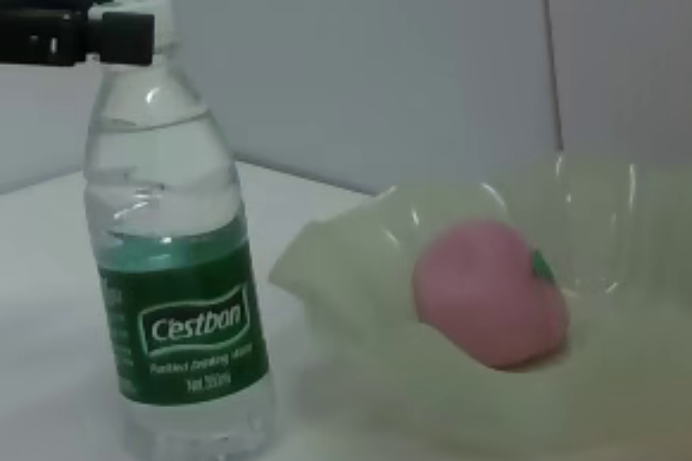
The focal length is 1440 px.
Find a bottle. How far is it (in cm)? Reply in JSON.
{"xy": [160, 169], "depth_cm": 52.1}
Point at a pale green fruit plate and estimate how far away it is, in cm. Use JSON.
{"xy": [640, 241], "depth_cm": 64.0}
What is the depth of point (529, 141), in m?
0.719
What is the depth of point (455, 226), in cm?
61.7
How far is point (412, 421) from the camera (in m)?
0.564
